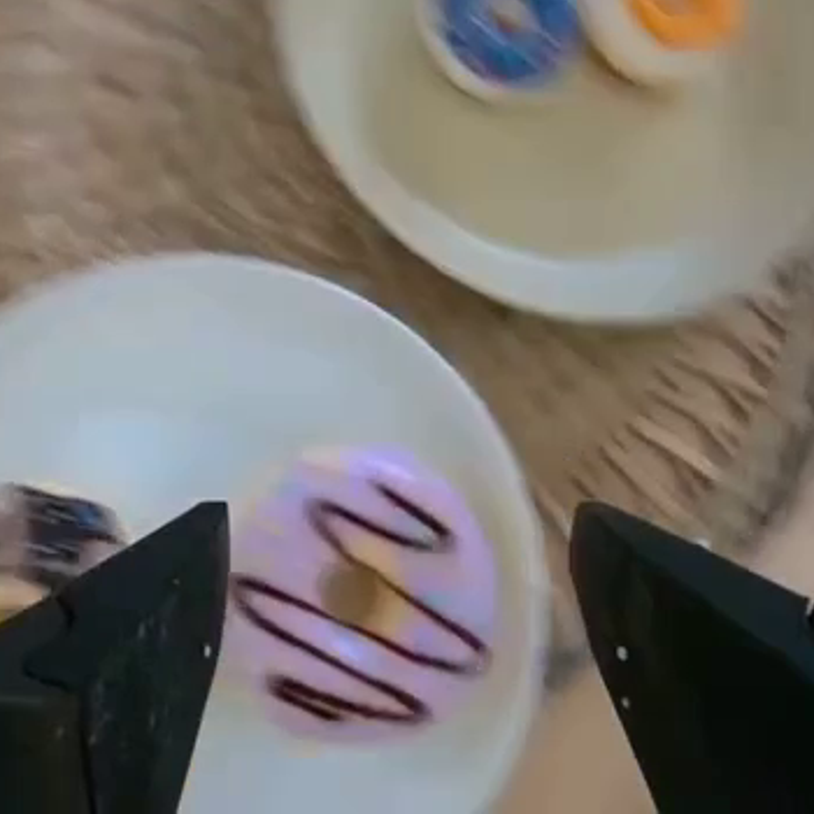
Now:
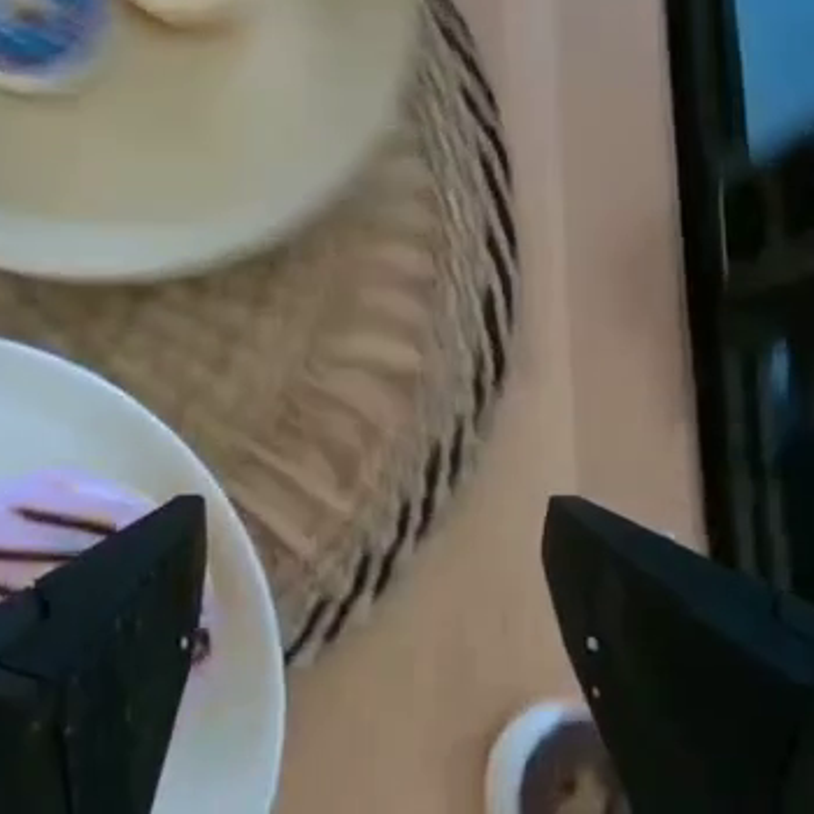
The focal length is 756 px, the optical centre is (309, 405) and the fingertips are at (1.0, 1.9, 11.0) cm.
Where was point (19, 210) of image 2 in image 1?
[428, 197]
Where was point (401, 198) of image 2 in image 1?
[752, 314]
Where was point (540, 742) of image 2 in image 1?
out of view
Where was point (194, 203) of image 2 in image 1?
[581, 252]
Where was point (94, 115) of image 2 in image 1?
[525, 137]
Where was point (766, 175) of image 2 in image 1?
out of view
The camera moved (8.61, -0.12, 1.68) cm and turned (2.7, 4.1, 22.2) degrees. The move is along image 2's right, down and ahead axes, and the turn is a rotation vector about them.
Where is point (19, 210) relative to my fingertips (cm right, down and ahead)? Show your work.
Same point in image 1: (428, 197)
Lens distortion: small
With the camera's turn undone = (428, 197) rotated by (-2.7, -4.1, -22.2) degrees = (294, 216)
Parallax in x = 294 - 19 = 275 px
Pixels from centre = 294 - 309 = -15 px
Depth = (focal length · move right - pixels from centre · move ahead) / parallax = (756 · 8.61 - (-15) · 1.68) / 275 = (6509.16 - (-25.2)) / 275 = 6534.36 / 275 = 23.8 cm
Right of the camera = (x - centre x) · depth / focal length = (19 - 309) · 23.8 / 756 = -9.1 cm
Down from the camera = (y - centre y) · depth / focal length = (210 - 405) · 23.8 / 756 = -6.1 cm
From the fingertips = (right, down, depth) - fingertips = (-9.1, -6.1, 23.8) - (1.0, 1.9, 11.0) = (-10.1, -8.0, 12.8) cm
Between the fingers? no
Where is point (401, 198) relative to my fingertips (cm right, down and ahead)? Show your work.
Same point in image 1: (752, 314)
Lens distortion: small
With the camera's turn undone = (752, 314) rotated by (-2.7, -4.1, -22.2) degrees = (623, 209)
Parallax in x = 623 - 401 = 222 px
Pixels from centre = 623 - 309 = 314 px
Depth = (focal length · move right - pixels from centre · move ahead) / parallax = (756 · 8.61 - 314 · 1.68) / 222 = (6509.16 - 527.52) / 222 = 5981.64 / 222 = 26.9 cm
Right of the camera = (x - centre x) · depth / focal length = (401 - 309) · 26.9 / 756 = 3.3 cm
Down from the camera = (y - centre y) · depth / focal length = (198 - 405) · 26.9 / 756 = -7.4 cm
From the fingertips = (right, down, depth) - fingertips = (3.3, -7.4, 26.9) - (1.0, 1.9, 11.0) = (2.3, -9.3, 15.9) cm
Between the fingers? no
